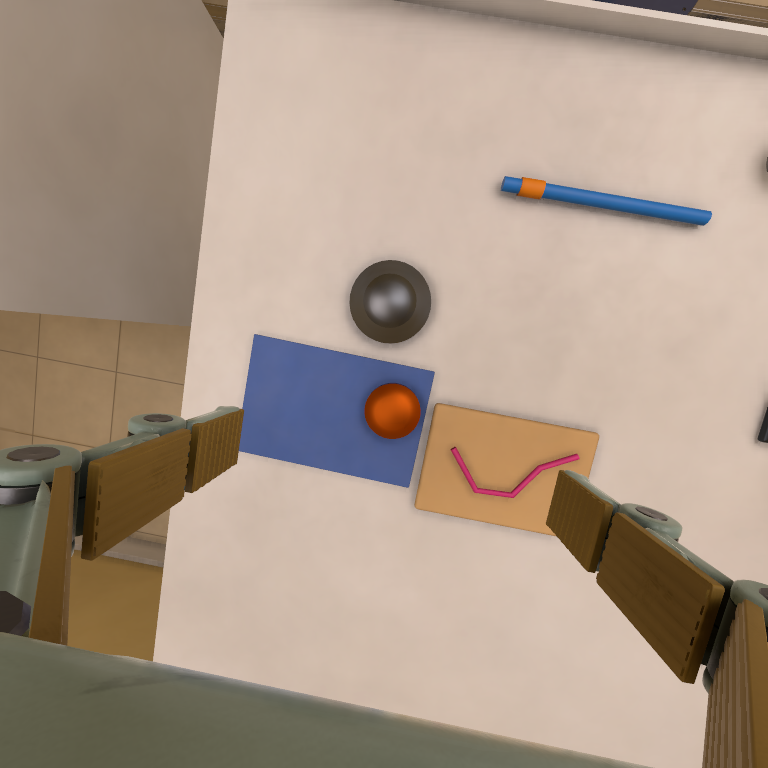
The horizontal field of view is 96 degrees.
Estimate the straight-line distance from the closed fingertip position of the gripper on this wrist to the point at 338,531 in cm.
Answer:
20.4

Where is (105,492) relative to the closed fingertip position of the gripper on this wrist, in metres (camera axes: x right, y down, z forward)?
(-0.092, -0.012, -0.087)

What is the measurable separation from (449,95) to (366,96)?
74mm

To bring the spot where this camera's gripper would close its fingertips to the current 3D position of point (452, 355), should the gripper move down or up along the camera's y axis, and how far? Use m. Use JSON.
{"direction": "up", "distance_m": 0.073}

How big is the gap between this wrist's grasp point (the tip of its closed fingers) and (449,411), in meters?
0.150

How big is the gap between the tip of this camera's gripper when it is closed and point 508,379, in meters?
0.187

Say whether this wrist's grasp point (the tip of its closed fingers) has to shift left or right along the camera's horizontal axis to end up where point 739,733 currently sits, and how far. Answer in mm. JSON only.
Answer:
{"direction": "right", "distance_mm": 54}

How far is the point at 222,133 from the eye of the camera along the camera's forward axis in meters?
0.320

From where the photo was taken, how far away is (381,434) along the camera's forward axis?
33.2cm

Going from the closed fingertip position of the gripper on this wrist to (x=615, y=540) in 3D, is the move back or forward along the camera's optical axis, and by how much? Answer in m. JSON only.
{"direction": "back", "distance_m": 0.056}

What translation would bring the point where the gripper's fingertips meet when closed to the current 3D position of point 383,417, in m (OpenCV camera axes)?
(-0.006, -0.015, 0.130)

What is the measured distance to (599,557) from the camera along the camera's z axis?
0.151m

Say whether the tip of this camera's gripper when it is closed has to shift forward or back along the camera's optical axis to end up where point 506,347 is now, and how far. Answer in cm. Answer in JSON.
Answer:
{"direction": "forward", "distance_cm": 13.6}

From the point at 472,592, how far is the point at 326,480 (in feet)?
0.630

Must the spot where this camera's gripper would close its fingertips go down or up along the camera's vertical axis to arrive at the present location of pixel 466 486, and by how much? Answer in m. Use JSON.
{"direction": "down", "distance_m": 0.055}

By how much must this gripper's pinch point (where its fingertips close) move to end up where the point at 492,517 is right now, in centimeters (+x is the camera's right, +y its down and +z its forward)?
(10.1, 8.6, 14.7)

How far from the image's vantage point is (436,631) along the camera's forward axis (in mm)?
368

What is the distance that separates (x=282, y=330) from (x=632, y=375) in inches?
13.30

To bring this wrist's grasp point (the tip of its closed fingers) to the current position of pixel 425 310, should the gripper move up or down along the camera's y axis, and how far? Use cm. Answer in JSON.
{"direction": "up", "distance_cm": 11.3}

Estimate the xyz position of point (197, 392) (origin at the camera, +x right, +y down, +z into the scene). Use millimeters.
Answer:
(-188, 9, 350)
